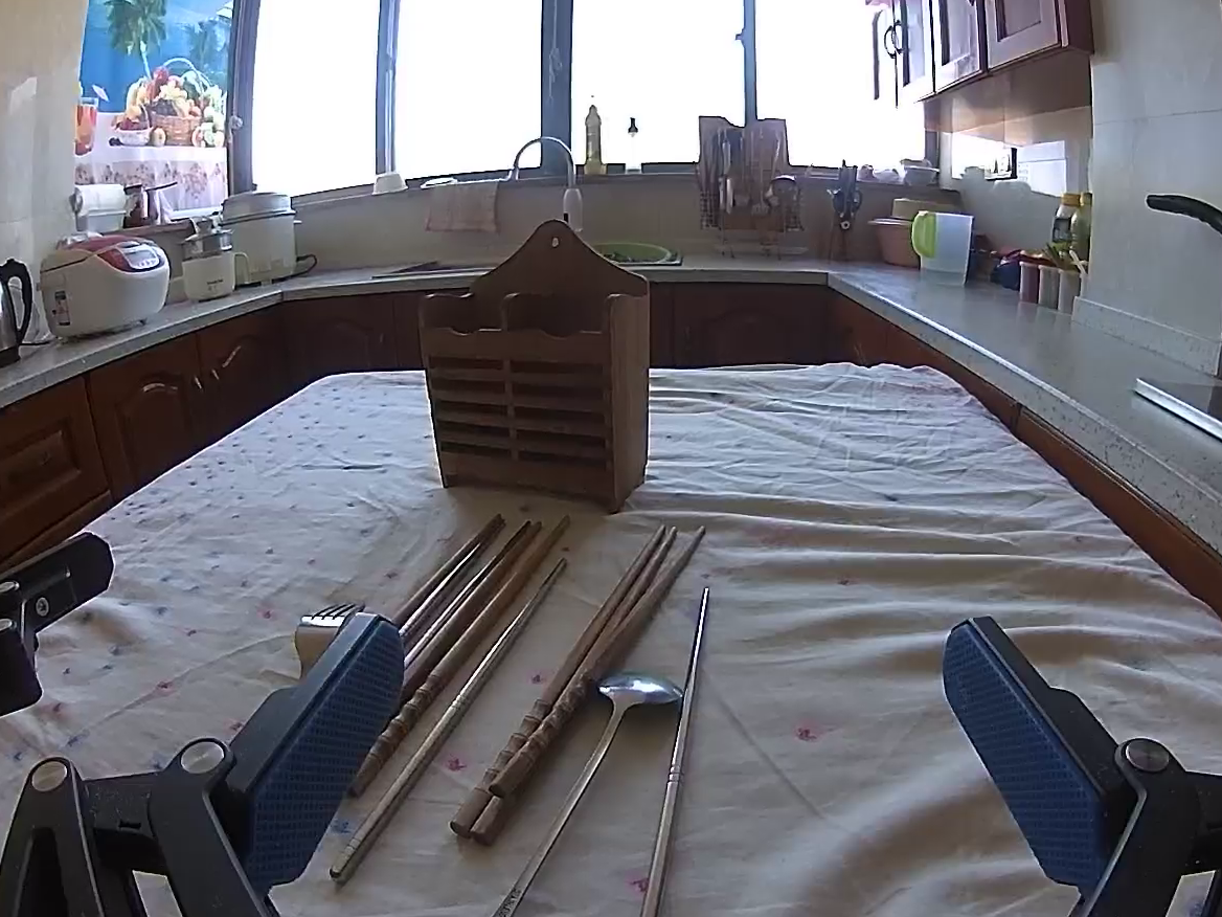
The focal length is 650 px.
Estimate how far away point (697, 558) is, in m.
0.358
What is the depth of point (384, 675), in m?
0.093
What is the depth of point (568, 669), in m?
0.259
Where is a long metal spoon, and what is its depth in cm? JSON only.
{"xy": [655, 693], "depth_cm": 24.2}
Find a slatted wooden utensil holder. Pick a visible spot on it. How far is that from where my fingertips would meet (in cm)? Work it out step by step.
Where the fingertips would meet: pixel (676, 610), depth: about 12.9 cm
Slatted wooden utensil holder: pixel (539, 358), depth: about 39.5 cm
Ahead = object depth - fingertip depth = 39.5 - 12.9 = 26.6 cm
Right of the fingertips: about -8.3 cm
Down from the fingertips: about -8.2 cm
Total distance = sqrt(ahead^2 + right^2 + down^2) = sqrt(26.6^2 + (-8.3)^2 + (-8.2)^2) = 29.0 cm
